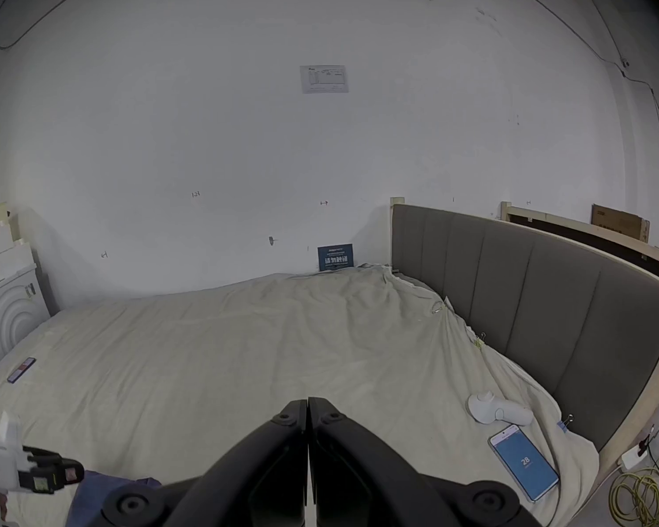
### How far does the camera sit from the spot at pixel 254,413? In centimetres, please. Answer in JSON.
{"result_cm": 41.4}

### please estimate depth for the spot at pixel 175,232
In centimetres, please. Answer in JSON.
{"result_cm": 110.1}

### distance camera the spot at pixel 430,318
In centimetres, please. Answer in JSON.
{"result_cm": 67.9}

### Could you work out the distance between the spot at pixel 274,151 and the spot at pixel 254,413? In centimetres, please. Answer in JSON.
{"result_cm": 107.8}

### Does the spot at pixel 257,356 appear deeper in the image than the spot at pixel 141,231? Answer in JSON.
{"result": false}

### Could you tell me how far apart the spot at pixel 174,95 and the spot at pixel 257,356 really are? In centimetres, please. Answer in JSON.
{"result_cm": 127.9}

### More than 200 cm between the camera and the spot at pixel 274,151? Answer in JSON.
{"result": false}

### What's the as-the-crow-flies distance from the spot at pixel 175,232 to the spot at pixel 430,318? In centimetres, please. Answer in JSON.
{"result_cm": 118.8}

